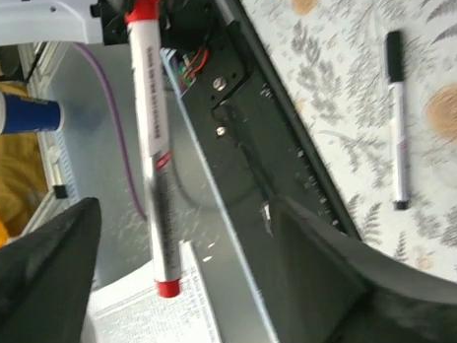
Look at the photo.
Tell me the along-axis distance from the gripper's tips to the marker near 393,36. Answer in cm. Digits only.
Answer:
20.2
Is the marker near 393,36 leftwards compared to the claw?
Answer:
no
